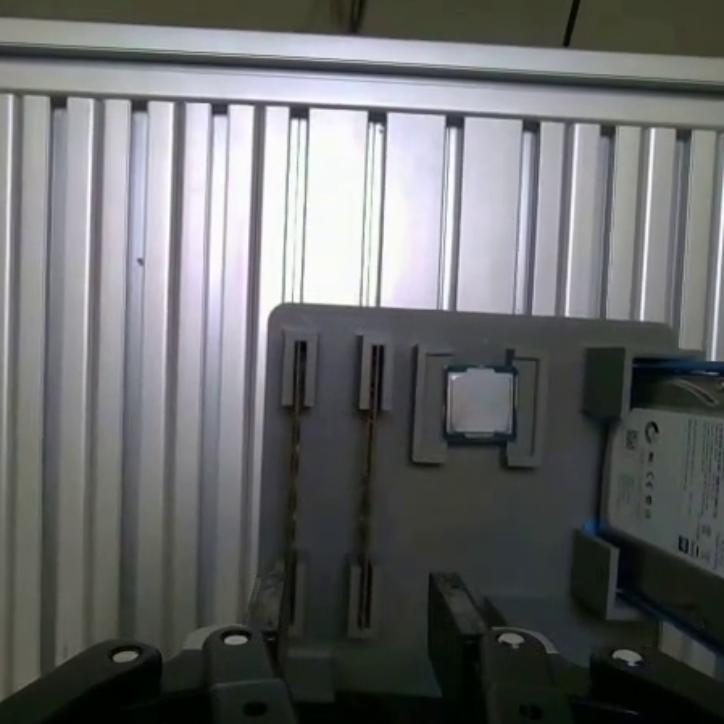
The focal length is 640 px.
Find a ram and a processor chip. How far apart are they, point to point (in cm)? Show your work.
Ram: pixel (365, 468), depth ≈ 32.0 cm
Processor chip: pixel (478, 402), depth ≈ 30.9 cm
Difference across the image ≈ 6.3 cm
Depth difference = 32.0 - 30.9 = 1.1 cm
Distance = sqrt(difference across the image^2 + depth difference^2) = sqrt(6.3^2 + 1.1^2) = 6.4 cm
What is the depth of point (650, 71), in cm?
32.2
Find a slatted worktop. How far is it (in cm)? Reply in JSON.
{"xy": [41, 405], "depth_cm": 32.2}
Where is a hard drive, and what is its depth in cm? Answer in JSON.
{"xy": [708, 486], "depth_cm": 24.2}
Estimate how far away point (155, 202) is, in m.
0.321
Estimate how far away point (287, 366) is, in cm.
31.2
